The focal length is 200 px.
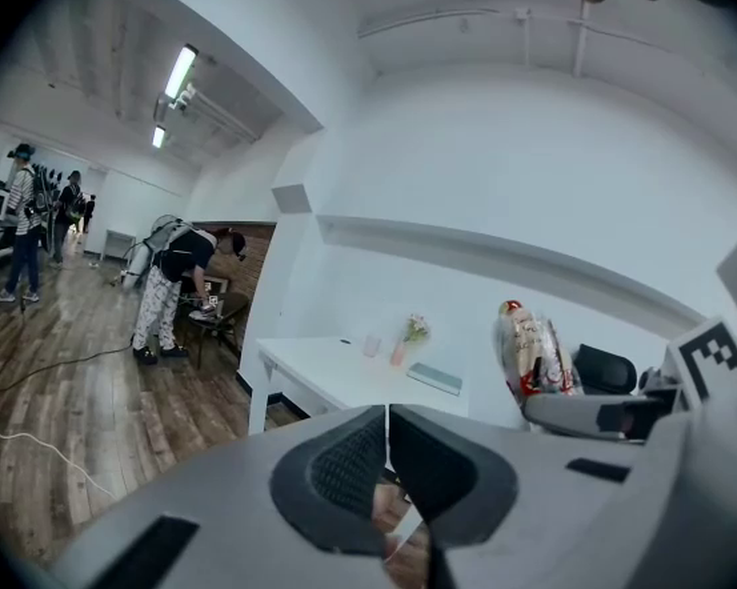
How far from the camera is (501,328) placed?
182 mm

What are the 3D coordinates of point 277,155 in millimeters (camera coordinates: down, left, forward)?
(-1577, 1039, 1942)

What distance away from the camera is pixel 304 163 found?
1232 millimetres

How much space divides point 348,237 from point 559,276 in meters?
1.25

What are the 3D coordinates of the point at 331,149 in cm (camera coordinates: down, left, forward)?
(-102.7, 27.5, 125.6)

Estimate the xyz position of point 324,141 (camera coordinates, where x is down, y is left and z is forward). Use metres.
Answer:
(-1.058, 0.316, 1.202)

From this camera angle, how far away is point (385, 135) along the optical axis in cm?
115.9

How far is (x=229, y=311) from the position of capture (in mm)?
1688

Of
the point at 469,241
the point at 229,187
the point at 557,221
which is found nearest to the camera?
the point at 557,221

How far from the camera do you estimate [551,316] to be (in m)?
0.72

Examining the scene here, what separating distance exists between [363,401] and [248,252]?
2.15m

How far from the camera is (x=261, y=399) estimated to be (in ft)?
2.46

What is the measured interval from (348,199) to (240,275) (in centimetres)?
161.7

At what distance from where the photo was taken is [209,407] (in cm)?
108.7

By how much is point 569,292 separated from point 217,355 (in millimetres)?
2817

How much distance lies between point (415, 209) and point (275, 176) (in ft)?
5.51

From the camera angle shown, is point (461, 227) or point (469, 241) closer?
point (461, 227)

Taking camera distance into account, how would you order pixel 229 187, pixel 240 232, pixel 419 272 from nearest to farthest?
pixel 419 272 → pixel 240 232 → pixel 229 187

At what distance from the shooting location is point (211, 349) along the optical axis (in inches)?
72.44

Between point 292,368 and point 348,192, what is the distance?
1087mm

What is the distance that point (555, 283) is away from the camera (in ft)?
2.38

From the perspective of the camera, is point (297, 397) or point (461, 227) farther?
point (297, 397)

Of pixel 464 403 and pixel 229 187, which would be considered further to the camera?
pixel 229 187
